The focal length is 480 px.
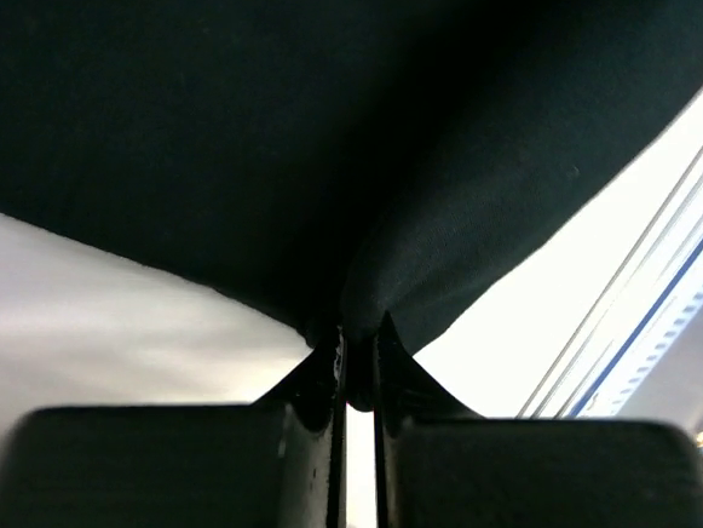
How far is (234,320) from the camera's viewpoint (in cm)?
15.8

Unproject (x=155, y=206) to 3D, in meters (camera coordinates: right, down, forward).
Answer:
(-0.051, -0.015, 0.124)

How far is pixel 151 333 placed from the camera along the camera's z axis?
146 mm

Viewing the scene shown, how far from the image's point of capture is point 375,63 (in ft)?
0.427

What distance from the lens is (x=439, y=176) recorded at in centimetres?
14.0

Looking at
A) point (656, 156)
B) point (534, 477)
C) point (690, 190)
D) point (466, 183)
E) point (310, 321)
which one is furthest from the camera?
point (690, 190)

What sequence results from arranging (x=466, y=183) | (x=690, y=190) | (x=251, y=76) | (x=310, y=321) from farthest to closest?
(x=690, y=190) > (x=310, y=321) > (x=466, y=183) > (x=251, y=76)

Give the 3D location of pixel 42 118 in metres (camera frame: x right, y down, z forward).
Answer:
(-0.066, -0.031, 0.102)

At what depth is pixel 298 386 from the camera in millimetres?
91

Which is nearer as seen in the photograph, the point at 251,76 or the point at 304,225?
the point at 251,76

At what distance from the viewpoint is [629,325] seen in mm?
296

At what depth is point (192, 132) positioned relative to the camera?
118 millimetres

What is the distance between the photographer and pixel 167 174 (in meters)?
0.121

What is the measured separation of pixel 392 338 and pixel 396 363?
21 mm

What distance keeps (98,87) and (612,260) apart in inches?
9.61

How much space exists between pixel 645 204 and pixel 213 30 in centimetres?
21.9

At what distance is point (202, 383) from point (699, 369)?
445 mm

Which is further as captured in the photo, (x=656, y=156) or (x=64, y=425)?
(x=656, y=156)

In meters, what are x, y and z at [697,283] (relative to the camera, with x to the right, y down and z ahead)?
(0.230, 0.013, 0.305)

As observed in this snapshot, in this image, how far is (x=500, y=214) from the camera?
0.491 feet

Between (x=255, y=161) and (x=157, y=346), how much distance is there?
67 mm

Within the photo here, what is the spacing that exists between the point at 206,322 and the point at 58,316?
4.1cm

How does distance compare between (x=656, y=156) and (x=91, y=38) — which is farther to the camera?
(x=656, y=156)
